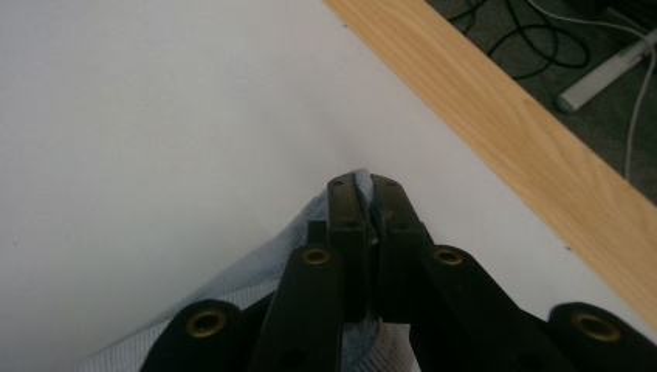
distance camera to point <354, 24> (metres): 0.27
range point <146, 273> to point <354, 24> (metres): 0.23
point <295, 73> to point <75, 140> straight line (metres): 0.13
depth of point <146, 273> (metres): 0.16
distance point <561, 31> to point <510, 152> (metres): 1.40
